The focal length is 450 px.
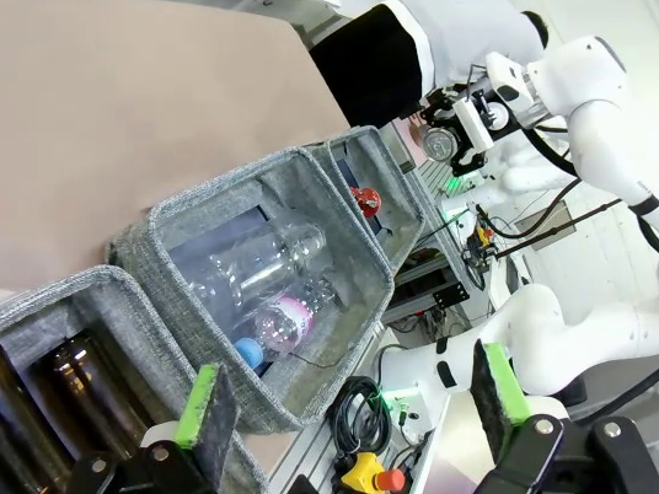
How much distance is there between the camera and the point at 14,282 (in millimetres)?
285

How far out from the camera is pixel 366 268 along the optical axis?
0.587 meters

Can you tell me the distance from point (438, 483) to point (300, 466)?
364 millimetres

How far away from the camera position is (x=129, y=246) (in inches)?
13.24

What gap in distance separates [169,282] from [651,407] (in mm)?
3432

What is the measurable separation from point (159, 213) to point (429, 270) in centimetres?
221.5

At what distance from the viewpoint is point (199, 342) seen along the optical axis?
33.0cm

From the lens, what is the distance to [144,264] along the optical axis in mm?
324

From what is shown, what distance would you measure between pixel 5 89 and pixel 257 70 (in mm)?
475

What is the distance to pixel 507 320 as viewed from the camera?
2.587ft

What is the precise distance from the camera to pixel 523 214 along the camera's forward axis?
2.661 metres

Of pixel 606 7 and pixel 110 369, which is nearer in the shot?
pixel 110 369

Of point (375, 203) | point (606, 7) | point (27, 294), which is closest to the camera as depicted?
point (27, 294)

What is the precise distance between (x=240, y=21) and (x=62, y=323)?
0.659m

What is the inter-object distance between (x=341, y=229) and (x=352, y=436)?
1.301 feet

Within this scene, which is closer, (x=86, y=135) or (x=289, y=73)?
(x=86, y=135)

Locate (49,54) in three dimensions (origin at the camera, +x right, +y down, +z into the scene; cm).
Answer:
(-29.7, -20.3, 37.6)

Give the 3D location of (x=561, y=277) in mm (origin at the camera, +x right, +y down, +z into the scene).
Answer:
(1800, 235, 3146)

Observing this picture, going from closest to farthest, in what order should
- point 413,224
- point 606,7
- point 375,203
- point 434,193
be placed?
1. point 375,203
2. point 413,224
3. point 434,193
4. point 606,7

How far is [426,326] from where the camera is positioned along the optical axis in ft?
9.046

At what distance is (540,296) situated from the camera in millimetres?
761

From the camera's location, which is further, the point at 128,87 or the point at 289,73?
the point at 289,73

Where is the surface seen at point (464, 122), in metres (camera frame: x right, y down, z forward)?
(0.186, -0.173, 0.583)
